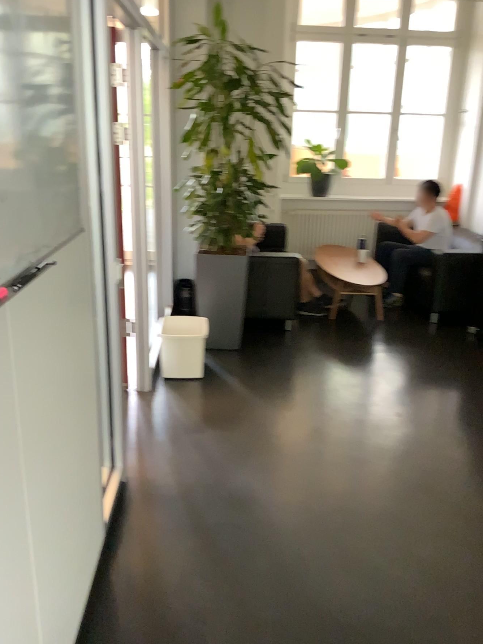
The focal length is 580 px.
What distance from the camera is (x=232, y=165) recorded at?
4.03m

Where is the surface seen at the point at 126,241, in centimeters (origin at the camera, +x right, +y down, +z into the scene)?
(-64, -45, 321)

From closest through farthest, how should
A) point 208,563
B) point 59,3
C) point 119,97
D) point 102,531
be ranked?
point 59,3
point 102,531
point 208,563
point 119,97

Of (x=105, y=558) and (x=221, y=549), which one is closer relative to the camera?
(x=105, y=558)

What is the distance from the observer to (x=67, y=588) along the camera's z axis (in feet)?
5.87

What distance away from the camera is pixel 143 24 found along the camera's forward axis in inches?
118

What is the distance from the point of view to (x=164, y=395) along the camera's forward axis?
363 cm

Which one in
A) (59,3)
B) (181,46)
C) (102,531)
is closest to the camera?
(59,3)

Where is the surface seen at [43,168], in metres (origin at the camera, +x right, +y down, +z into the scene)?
(-0.46, -0.35, 1.32)

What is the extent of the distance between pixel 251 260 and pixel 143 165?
1.54 m

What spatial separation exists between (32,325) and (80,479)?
2.36ft

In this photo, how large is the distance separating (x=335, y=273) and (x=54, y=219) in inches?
142

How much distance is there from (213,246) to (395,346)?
1651mm

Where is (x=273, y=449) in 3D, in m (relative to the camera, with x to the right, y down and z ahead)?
(0.17, 0.67, 3.04)

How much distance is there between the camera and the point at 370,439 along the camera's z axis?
3166mm

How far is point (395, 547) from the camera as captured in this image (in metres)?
2.35

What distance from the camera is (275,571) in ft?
7.24

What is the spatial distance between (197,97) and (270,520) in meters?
2.76

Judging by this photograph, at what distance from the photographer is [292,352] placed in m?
4.37

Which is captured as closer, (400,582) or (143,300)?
(400,582)

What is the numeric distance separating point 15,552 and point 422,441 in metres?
2.42

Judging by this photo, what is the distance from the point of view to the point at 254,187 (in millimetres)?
4070
